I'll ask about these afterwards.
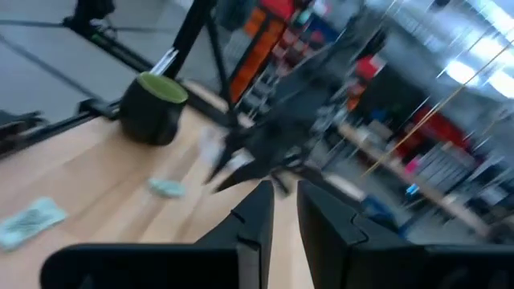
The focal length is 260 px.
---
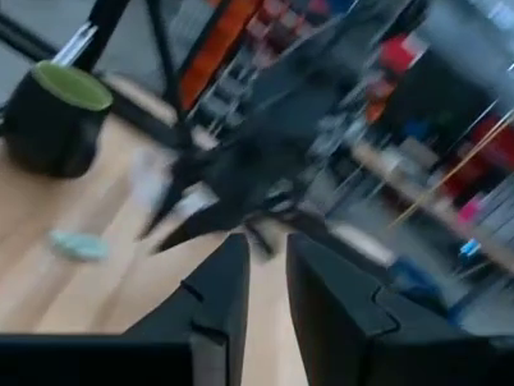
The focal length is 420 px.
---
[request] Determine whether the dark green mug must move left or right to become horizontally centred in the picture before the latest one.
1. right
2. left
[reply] 1
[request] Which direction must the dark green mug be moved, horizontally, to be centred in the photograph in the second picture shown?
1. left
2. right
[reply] 2
